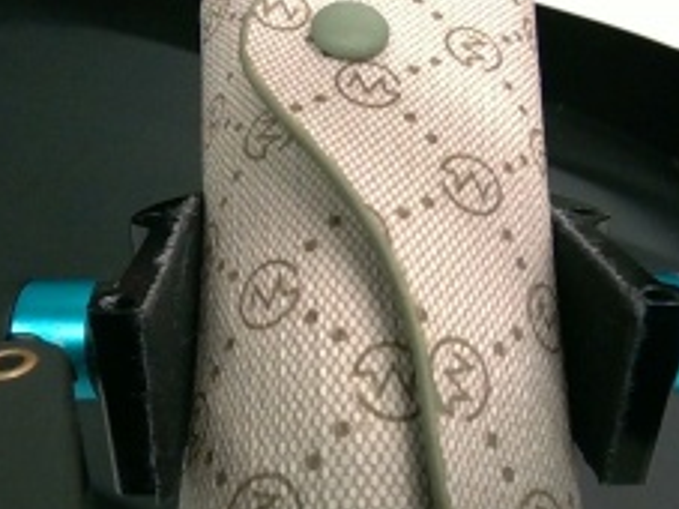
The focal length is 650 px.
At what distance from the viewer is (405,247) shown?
0.082 metres

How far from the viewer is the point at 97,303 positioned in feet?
0.245

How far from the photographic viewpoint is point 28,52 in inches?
7.99

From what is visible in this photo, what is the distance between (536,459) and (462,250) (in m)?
0.028

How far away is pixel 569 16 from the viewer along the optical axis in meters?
0.176

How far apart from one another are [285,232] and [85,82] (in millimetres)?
141

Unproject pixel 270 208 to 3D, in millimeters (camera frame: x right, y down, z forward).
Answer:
(-9, -6, 87)

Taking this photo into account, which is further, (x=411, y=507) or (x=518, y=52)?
(x=518, y=52)

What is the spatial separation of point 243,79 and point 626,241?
0.114m

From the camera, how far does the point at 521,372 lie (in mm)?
83

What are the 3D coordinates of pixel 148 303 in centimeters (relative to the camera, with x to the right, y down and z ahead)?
(-2.2, 0.6, 7.5)

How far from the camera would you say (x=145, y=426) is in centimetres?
7.7

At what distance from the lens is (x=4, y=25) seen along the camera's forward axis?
20.8 cm

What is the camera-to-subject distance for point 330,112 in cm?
8.8

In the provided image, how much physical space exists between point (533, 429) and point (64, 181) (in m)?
0.145

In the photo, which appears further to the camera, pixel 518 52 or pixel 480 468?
pixel 518 52

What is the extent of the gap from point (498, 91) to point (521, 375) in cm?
4.0

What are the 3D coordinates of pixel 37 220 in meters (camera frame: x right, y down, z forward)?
(-0.081, -0.009, 0.170)

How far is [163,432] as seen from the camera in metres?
0.080

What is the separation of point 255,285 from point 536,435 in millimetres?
40
